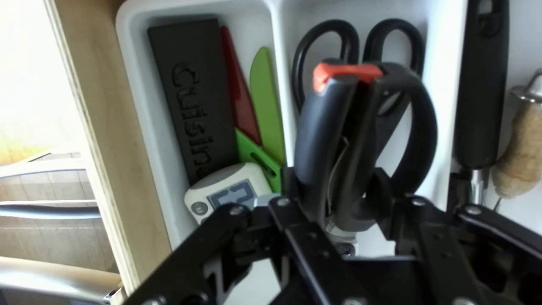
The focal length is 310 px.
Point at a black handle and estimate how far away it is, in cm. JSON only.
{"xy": [484, 62], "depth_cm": 18.5}
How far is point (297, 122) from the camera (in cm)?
19.5
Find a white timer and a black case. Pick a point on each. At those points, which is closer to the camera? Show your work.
White timer: pixel (234, 184), depth ≈ 23.2 cm
Black case: pixel (185, 42), depth ≈ 19.6 cm
Comparison: 19.6 < 23.2
Closer to the camera: black case
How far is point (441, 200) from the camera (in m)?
0.192
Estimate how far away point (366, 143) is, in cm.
14.4
